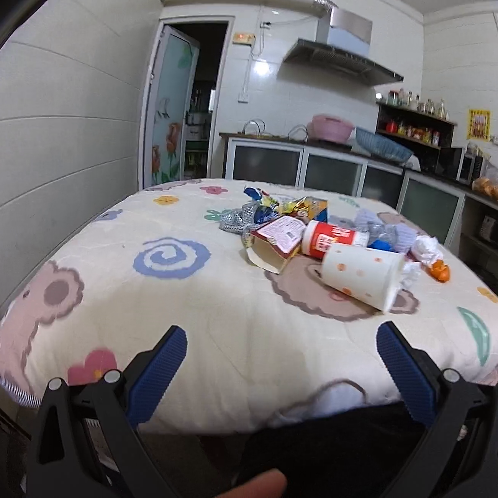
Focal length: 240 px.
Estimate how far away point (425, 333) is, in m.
0.22
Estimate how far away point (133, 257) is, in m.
0.27
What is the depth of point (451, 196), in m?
1.20
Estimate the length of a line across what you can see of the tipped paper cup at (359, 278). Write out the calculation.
Physical span ≈ 5.7 cm
Edge pixels: (351, 296), (374, 248)
Span in pixels = √((374 − 351)² + (296 − 248)²) = 53 px
